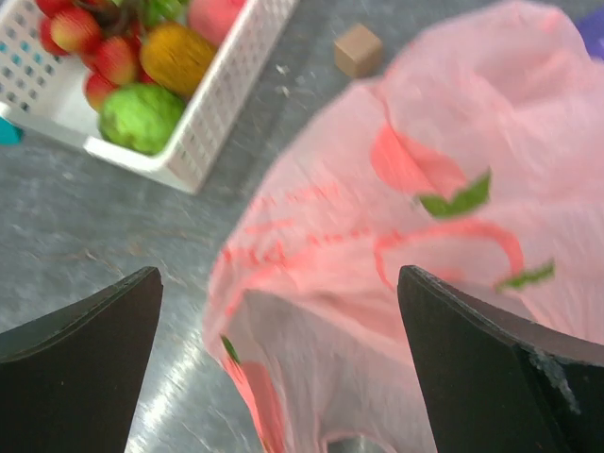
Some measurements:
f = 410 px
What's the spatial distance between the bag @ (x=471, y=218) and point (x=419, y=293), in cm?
9.8
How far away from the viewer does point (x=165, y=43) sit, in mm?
299
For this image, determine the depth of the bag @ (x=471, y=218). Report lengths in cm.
21.1
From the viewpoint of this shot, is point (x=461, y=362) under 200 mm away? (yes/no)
yes
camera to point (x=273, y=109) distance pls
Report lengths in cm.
37.6
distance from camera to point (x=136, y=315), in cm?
12.2
